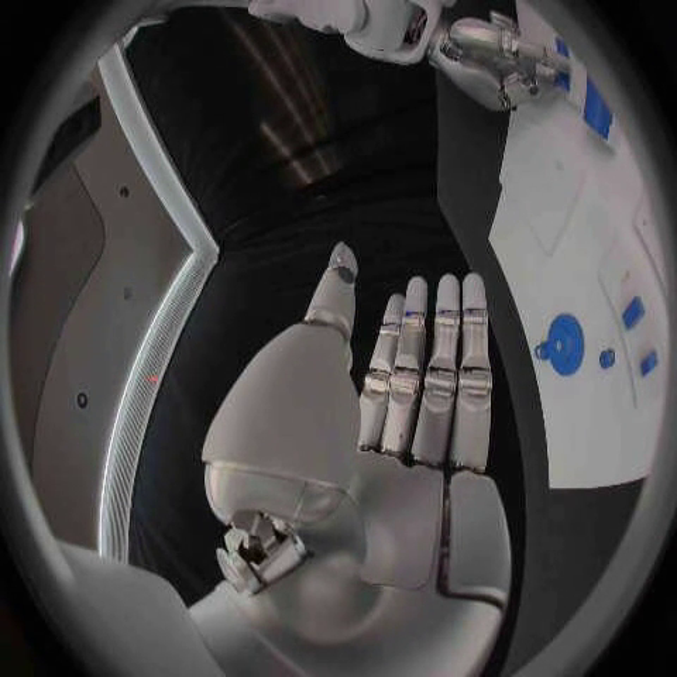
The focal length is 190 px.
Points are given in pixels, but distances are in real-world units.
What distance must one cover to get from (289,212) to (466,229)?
1223mm

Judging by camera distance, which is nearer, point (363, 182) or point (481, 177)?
point (481, 177)

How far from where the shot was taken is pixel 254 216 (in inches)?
51.10

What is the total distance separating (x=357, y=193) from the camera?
111.8cm

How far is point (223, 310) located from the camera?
3.730 ft

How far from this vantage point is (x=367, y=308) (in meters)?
0.833

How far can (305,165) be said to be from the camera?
1004 mm

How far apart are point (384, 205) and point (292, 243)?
629 mm

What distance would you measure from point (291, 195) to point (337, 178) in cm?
34.4

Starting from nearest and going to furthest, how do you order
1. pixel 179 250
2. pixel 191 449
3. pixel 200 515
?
pixel 200 515 < pixel 191 449 < pixel 179 250

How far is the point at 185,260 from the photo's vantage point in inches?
46.88

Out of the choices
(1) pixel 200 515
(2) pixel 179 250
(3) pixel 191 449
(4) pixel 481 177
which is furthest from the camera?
(2) pixel 179 250

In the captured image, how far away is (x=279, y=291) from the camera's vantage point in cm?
103.7

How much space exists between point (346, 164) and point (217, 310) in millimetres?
1136

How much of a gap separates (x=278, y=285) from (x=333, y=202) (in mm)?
601

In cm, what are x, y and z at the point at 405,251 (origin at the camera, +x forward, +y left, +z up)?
(90.0, -32.2, 35.5)

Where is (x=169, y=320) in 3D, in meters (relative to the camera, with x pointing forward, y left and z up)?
(1.128, 1.327, 0.115)

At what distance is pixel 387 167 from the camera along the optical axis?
3.137 feet

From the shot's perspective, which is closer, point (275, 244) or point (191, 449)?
point (191, 449)

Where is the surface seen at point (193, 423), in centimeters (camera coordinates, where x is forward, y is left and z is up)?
(85.6, 83.7, -38.3)

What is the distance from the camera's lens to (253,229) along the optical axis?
4.528ft

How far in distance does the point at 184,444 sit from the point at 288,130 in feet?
5.191
